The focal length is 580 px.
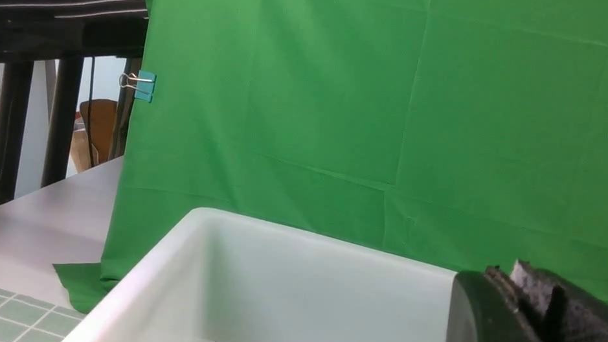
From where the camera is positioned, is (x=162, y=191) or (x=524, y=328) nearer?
(x=524, y=328)

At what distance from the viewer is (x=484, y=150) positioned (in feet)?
1.993

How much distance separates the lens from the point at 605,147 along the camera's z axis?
596 mm

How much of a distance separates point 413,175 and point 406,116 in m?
0.063

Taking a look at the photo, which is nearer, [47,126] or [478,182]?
[478,182]

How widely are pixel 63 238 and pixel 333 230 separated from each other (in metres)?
0.380

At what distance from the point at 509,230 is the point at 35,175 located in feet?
2.987

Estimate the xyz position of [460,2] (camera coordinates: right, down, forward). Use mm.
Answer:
(154, -166, 582)

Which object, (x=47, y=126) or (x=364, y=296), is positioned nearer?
(x=364, y=296)

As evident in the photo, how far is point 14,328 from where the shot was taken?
1.798 feet

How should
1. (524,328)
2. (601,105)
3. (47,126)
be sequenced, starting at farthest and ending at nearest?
(47,126) > (601,105) > (524,328)

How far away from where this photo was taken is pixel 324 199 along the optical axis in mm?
634

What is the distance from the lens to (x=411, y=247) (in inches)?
25.02

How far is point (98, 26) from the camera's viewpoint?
80.5 cm

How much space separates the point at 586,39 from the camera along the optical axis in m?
0.578

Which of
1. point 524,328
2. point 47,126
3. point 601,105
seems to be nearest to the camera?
point 524,328

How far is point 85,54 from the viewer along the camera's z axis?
80.8 cm

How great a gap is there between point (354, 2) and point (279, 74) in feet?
0.345

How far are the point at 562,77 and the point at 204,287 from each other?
0.420 m

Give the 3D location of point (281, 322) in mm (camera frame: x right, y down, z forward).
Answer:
(-24, 163, 628)

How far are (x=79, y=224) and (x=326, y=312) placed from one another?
414mm

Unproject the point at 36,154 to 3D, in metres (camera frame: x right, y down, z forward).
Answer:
(-0.525, -0.032, 1.136)

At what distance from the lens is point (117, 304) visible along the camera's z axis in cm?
37.9
